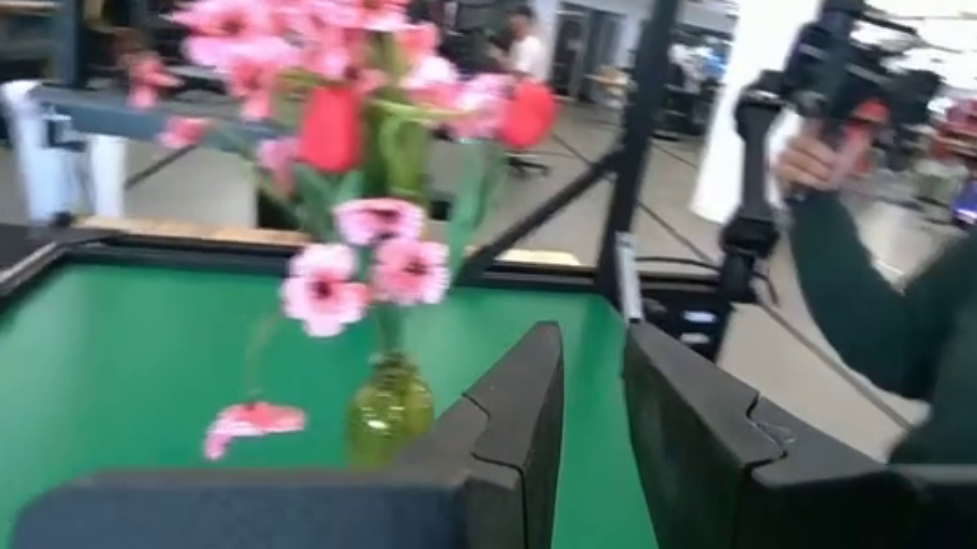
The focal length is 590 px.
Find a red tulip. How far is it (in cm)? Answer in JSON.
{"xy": [332, 119], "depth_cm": 28.6}
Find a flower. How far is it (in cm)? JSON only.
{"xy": [410, 277], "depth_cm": 24.5}
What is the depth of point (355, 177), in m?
0.300
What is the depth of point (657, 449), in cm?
8.4
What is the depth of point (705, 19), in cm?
523.5
